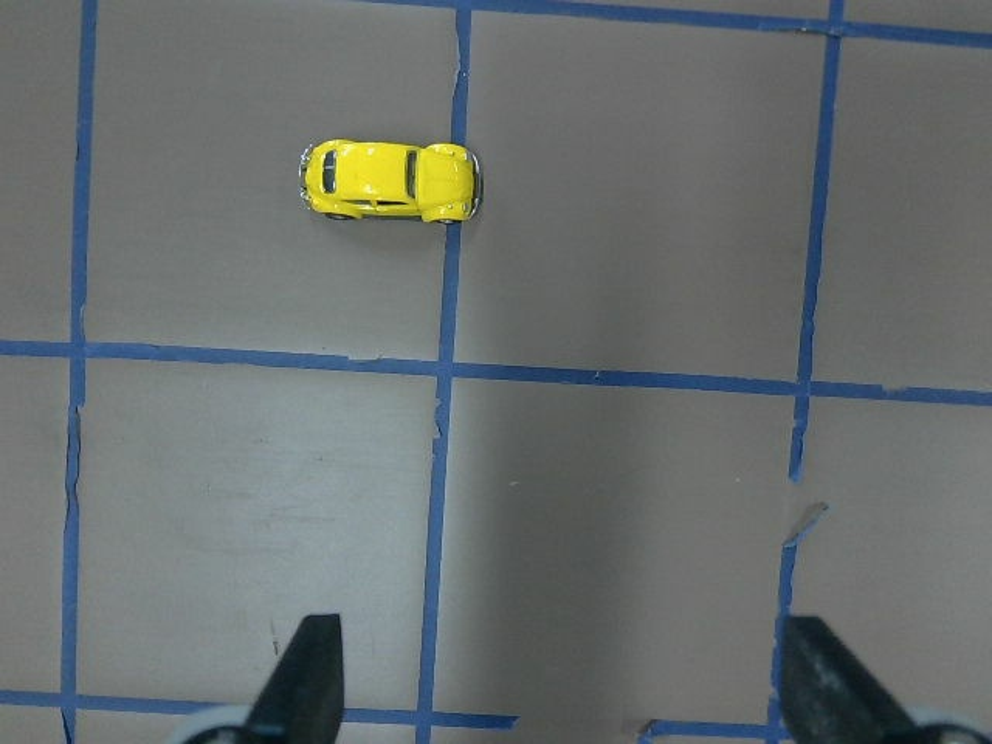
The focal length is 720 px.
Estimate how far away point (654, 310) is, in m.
0.481
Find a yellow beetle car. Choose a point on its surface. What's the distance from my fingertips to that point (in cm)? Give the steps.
Where the fingertips would meet: pixel (556, 632), depth ≈ 16.0 cm
Yellow beetle car: pixel (349, 179), depth ≈ 43.6 cm
Forward = object depth - fingertip depth = 43.6 - 16.0 = 27.6 cm
Right of the fingertips ≈ -10.4 cm
Down from the fingertips ≈ -17.6 cm
Total distance = sqrt(forward^2 + right^2 + down^2) = sqrt(27.6^2 + (-10.4)^2 + (-17.6)^2) = 34.3 cm
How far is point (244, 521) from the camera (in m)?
0.483
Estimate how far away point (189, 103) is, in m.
0.467
